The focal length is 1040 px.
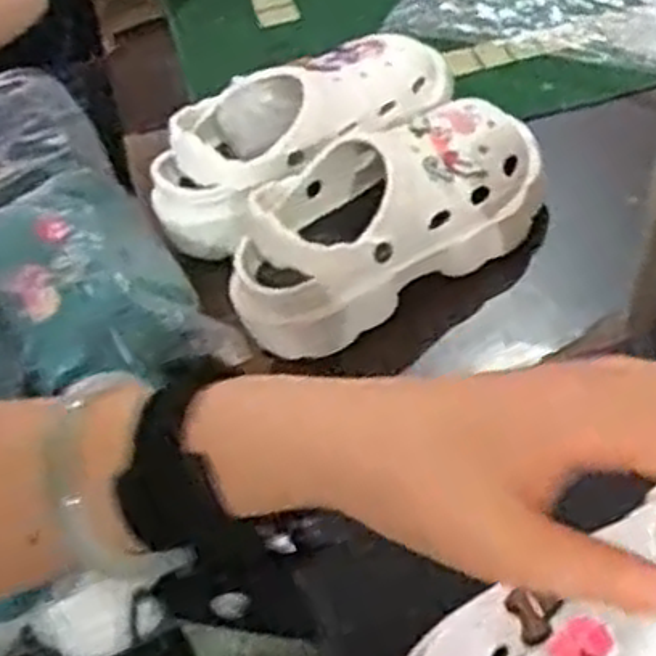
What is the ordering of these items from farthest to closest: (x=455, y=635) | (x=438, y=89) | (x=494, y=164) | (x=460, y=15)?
(x=460, y=15)
(x=438, y=89)
(x=494, y=164)
(x=455, y=635)

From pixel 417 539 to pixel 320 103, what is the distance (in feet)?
1.748

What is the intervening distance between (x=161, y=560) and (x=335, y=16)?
81.8 centimetres

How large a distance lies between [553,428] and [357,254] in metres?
0.407

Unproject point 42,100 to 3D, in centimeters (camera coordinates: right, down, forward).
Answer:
(-23.0, -18.7, 87.1)

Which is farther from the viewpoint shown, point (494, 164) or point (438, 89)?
point (438, 89)

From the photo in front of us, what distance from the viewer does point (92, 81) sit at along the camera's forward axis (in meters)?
1.108

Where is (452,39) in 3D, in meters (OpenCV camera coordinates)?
(0.119, -0.277, 0.972)

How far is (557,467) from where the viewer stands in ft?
1.031

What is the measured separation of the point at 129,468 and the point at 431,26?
73.2 centimetres

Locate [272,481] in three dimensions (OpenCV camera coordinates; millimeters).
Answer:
(-16, 48, 336)

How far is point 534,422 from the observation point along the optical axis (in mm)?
312

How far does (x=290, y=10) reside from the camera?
3.492 ft

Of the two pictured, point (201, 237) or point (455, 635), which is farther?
point (201, 237)

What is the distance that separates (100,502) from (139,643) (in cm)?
59.7

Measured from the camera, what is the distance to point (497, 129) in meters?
0.777

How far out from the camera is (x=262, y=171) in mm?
781

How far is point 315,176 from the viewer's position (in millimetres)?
763

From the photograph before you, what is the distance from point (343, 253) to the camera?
707 mm

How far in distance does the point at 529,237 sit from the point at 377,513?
0.508 m

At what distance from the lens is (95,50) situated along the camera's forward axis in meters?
1.097

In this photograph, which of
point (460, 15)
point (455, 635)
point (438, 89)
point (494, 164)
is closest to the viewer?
point (455, 635)
